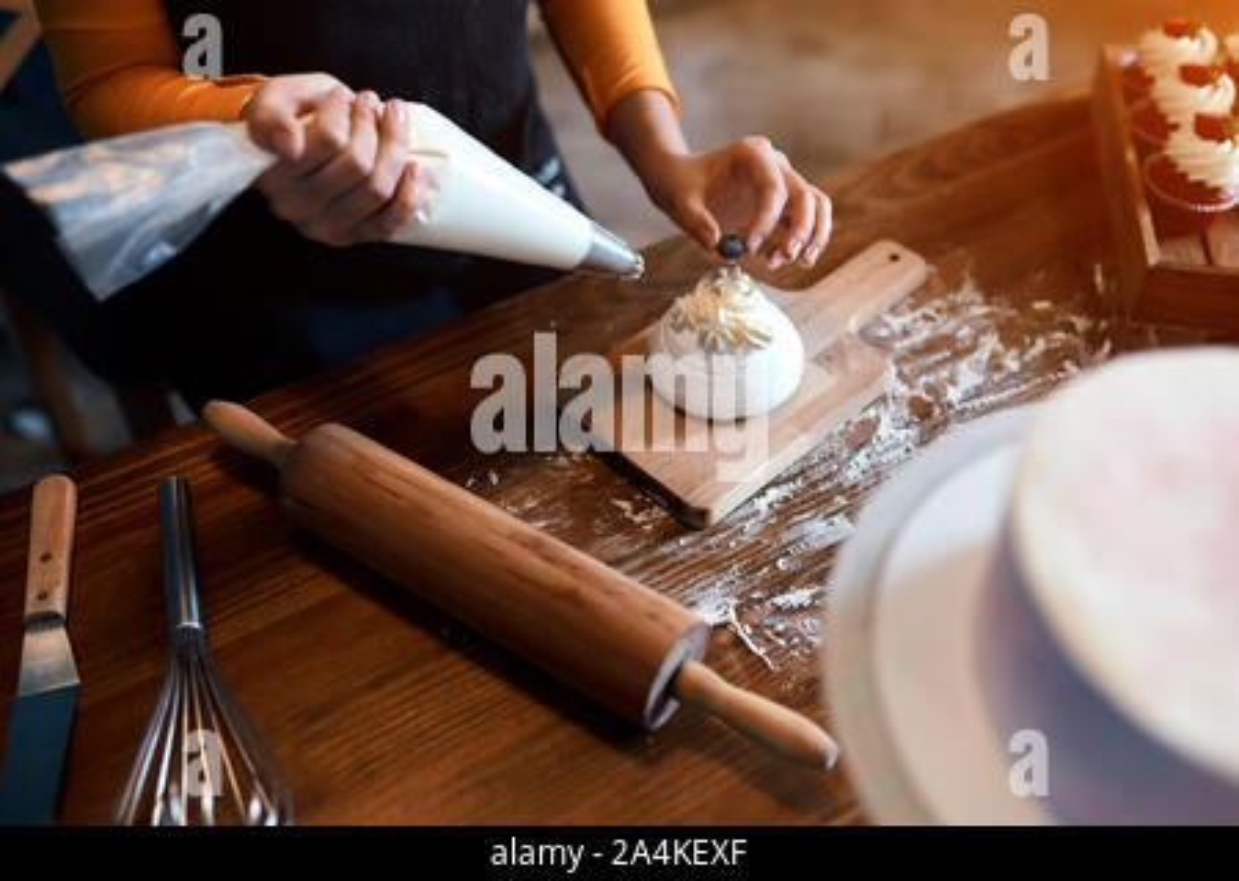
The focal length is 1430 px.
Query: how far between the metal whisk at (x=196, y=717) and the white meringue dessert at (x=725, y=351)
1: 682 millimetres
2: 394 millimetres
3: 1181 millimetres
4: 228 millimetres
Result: 2
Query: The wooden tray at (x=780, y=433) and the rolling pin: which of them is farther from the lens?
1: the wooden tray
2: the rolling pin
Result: 1
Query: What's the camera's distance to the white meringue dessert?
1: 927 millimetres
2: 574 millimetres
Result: 1
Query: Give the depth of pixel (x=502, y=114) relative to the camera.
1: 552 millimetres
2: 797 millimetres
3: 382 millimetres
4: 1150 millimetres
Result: 4
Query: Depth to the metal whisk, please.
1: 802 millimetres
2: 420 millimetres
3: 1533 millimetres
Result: 1
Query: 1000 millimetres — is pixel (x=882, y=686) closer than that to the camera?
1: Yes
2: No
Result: 1
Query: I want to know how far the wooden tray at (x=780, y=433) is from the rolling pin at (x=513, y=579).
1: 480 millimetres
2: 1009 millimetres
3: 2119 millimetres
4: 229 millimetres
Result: 4
